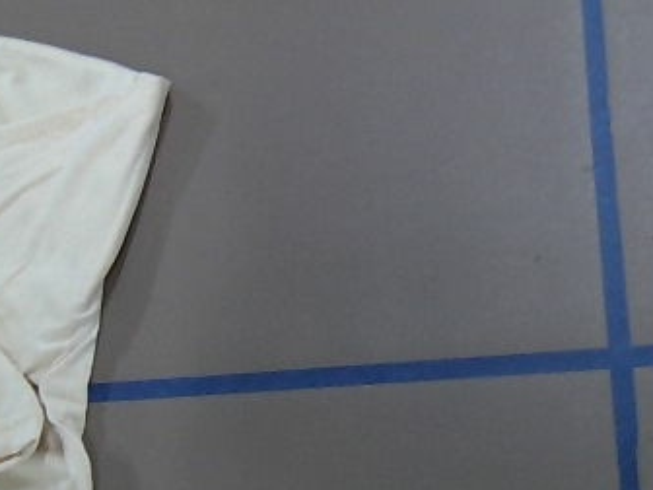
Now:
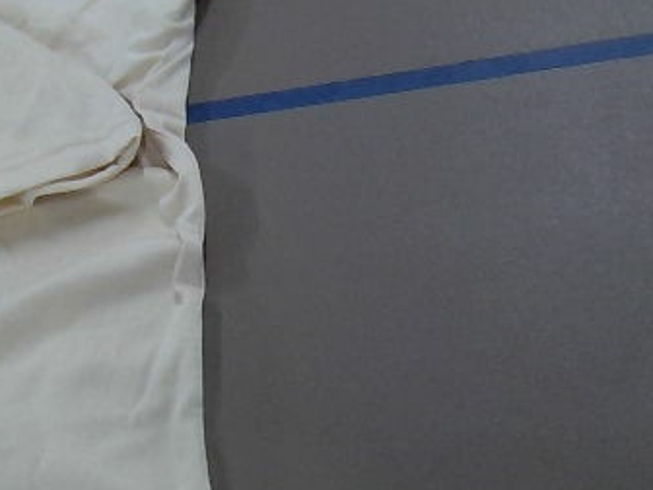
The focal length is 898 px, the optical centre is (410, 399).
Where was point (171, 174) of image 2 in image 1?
[67, 468]
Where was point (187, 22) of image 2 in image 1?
[92, 309]
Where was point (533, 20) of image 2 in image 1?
[393, 330]
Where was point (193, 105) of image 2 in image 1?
[95, 386]
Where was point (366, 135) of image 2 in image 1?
[239, 432]
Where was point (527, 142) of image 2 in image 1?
[374, 456]
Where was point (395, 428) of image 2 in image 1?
out of view
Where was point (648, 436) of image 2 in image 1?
out of view
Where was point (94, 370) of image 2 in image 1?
out of view
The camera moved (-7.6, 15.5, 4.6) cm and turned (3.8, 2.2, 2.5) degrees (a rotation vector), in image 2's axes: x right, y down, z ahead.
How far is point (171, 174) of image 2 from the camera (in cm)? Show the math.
Same point in image 1: (67, 468)
Lens distortion: small
With the camera's turn undone = (67, 468) rotated by (-3.8, -2.2, -2.5) degrees = (29, 546)
Disparity in y = 546 - 174 = 372 px
Pixels from centre = 546 - 399 = 147 px
Depth = (focal length × move down - pixels from centre × move ahead) / disparity = (898 × 15.5 - 147 × 4.6) / 372 = (13919 - 676.2) / 372 = 13242.8 / 372 = 35.6 cm
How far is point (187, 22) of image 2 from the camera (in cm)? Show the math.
Same point in image 1: (92, 309)
Lens distortion: small
With the camera's turn undone = (92, 309) rotated by (-3.8, -2.2, -2.5) degrees = (52, 383)
Disparity in y = 383 - 22 = 361 px
Pixels from centre = 383 - 399 = -16 px
Depth = (focal length × move down - pixels from centre × move ahead) / disparity = (898 × 15.5 - (-16) × 4.6) / 361 = (13919 - (-73.6)) / 361 = 13992.6 / 361 = 38.8 cm
